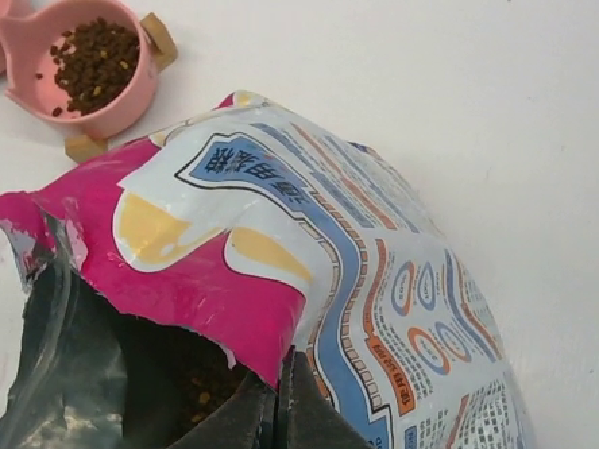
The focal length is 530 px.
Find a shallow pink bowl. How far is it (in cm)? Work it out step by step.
Pixel: (27, 38)
Endpoints: (8, 88), (150, 51)
Size in pixels = √((150 − 8)² + (88 − 51)²) = 147 px
Physical size ≈ 13.0 cm
Distance from the camera = focal length × physical size ÷ size in pixels = 530 × 13.0 ÷ 147 = 46.9 cm
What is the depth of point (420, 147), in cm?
48.0
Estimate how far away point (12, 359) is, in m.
0.475
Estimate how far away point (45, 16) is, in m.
0.481
